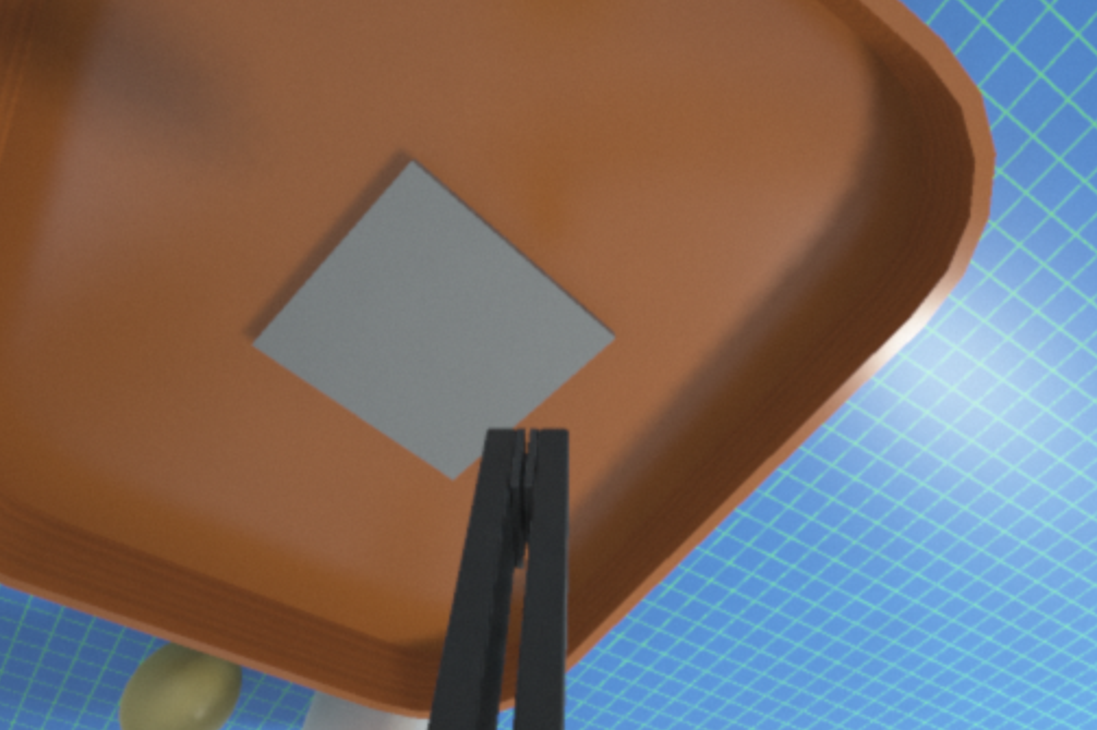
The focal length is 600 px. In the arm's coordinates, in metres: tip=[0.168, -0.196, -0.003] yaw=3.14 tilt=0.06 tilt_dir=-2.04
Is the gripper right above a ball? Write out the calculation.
Ball: pixel (177, 700)
Spot straight below the gripper: (541, 308)
Offset right in the image ≈ -0.144 m
Offset up in the image ≈ -0.157 m
Image right, in the arm's axes = (cos(yaw), sin(yaw)) = (cos(3.14), sin(3.14)) = (-1.000, 0.002)
Image up, in the arm's axes = (-sin(yaw), cos(yaw)) = (-0.002, -1.000)
Move = offset right · image right + offset up · image up = -0.144 · (-1.000, 0.002) + (-0.157) · (-0.002, -1.000) = (0.144, 0.157) m
New position = tip + move = (0.168, -0.196) + (0.144, 0.157) = (0.312, -0.039) m
Length of the move = √(0.144² + 0.157²) = 0.213 m
Lined up (within 0.02 m)? 0.213 ≥ 0.02, so no
